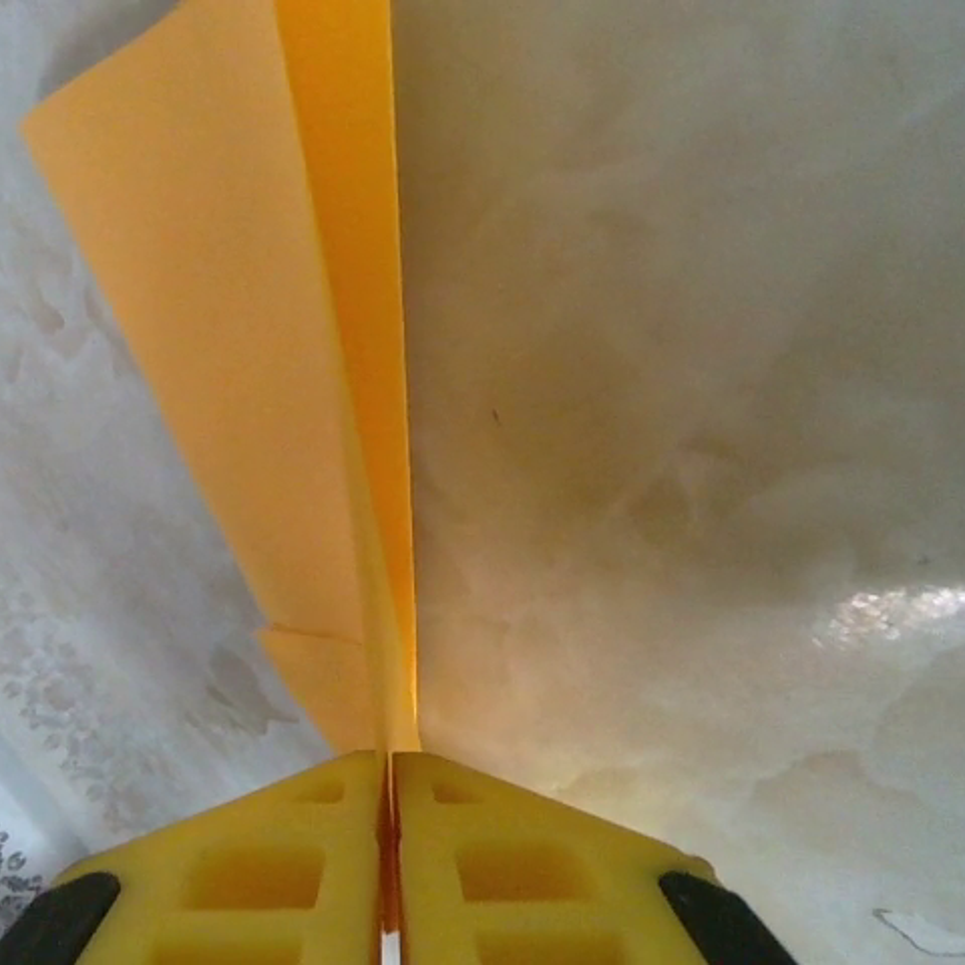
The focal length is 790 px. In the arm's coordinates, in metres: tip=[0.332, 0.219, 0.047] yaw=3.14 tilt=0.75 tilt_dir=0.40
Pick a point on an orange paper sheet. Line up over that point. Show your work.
Orange paper sheet: at (218, 161)
Going straight down, the gripper lands at: (556, 605)
Error right in the image ≈ -0.058 m
Error up in the image ≈ 0.052 m
Image right, in the arm's axes = (cos(yaw), sin(yaw)) = (cos(3.14), sin(3.14)) = (-1.000, 0.002)
Image up, in the arm's axes = (-sin(yaw), cos(yaw)) = (-0.002, -1.000)
Move = error right × image right + error up × image up = -0.058 × (-1.000, 0.002) + 0.052 × (-0.002, -1.000) = (0.058, -0.052) m
New position = tip + move = (0.332, 0.219) + (0.058, -0.052) = (0.390, 0.167) m
Length of the move = √(0.058² + (-0.052)²) = 0.078 m
Lined up already (within 0.02 m)? 0.078 ≥ 0.02, so no
